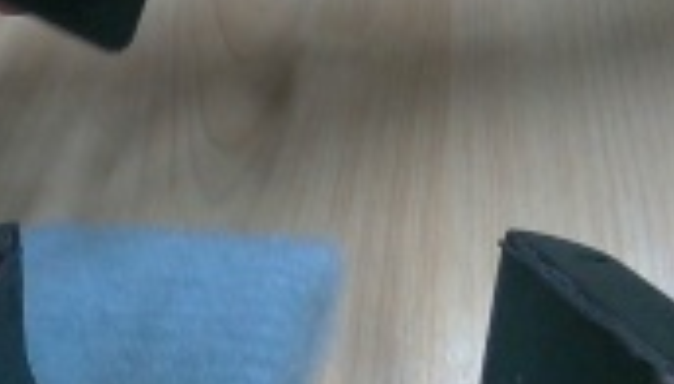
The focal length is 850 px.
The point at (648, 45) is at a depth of 21.5 centimetres.
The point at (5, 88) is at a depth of 19.7 centimetres.
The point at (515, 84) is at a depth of 20.5 centimetres.
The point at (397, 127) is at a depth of 19.3 centimetres.
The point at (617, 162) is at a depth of 18.9 centimetres.
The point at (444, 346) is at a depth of 15.6 centimetres.
